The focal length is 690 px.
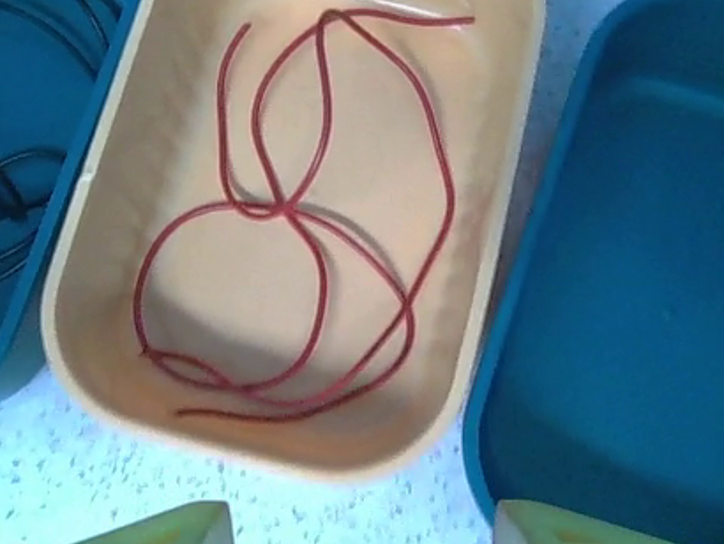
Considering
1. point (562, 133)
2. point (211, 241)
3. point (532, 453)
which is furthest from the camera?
point (211, 241)

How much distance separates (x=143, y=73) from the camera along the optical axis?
0.29 metres

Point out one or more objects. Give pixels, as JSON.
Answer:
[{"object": "orange bin", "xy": [507, 78]}, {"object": "red cable", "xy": [313, 255]}]

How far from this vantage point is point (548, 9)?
0.36 metres

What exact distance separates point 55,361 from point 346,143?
0.17 m

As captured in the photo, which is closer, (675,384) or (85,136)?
(85,136)

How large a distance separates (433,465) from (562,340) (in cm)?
8.2

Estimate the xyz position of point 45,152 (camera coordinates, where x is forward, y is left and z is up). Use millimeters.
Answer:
(334, 155, 58)

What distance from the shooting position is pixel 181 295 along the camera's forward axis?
1.051 feet

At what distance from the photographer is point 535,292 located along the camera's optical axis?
1.050ft

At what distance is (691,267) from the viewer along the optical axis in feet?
1.06

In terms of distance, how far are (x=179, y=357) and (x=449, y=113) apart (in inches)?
6.79

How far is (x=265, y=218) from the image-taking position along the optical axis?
1.072 feet

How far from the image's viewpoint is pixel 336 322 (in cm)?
31.8

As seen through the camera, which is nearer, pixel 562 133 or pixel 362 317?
pixel 562 133

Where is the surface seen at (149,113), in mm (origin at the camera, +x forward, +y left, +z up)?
(301, 93, 69)

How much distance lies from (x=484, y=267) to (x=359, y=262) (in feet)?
0.27

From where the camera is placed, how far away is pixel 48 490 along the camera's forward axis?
30.7 cm
